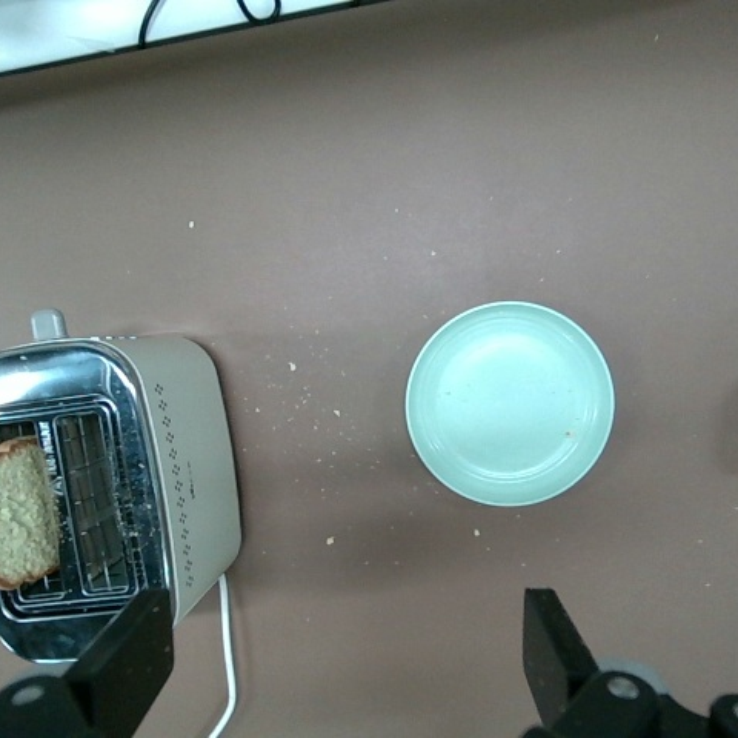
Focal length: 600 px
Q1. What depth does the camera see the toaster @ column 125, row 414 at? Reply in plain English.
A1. It's 43.5 centimetres away.

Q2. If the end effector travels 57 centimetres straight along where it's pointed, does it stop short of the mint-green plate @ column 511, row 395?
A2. no

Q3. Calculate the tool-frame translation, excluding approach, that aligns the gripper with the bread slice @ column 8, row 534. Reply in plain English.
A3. The in-plane displacement from the gripper axis to the bread slice @ column 8, row 534 amounts to 26.5 centimetres left and 7.5 centimetres down.

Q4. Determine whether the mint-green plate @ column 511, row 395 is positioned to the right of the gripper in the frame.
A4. yes

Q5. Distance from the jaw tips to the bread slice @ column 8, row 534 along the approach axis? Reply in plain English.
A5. Close to 25.7 centimetres.

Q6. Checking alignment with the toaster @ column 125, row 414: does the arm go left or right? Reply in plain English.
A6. Should be left.

